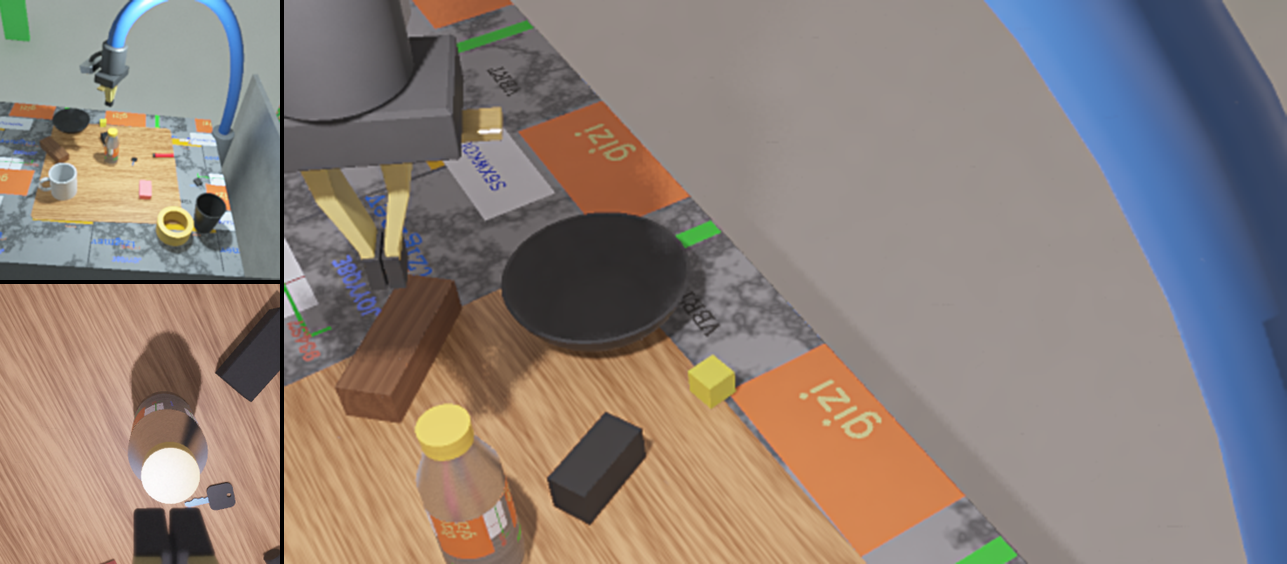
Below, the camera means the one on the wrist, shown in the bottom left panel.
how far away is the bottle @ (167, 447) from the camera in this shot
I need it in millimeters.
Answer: About 217 mm
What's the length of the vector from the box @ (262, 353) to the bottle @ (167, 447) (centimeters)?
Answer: About 14.0 cm
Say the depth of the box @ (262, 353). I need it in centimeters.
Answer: About 31.5 cm
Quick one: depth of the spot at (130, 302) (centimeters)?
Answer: About 34.2 cm
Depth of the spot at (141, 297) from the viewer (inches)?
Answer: About 13.4 in
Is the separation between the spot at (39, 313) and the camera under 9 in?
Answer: No
